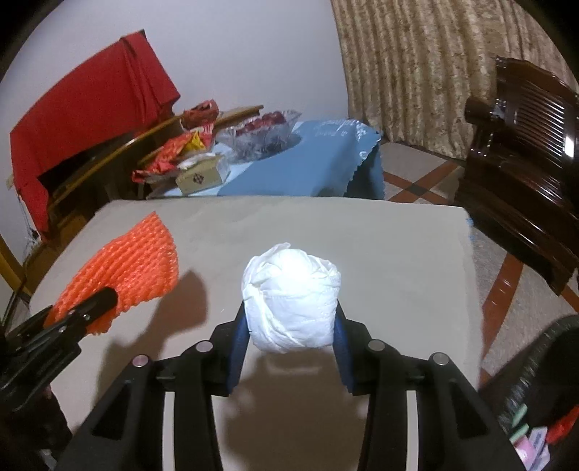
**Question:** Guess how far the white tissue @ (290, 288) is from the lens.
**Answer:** 10.8 cm

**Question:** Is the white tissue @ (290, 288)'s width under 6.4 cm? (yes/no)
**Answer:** yes

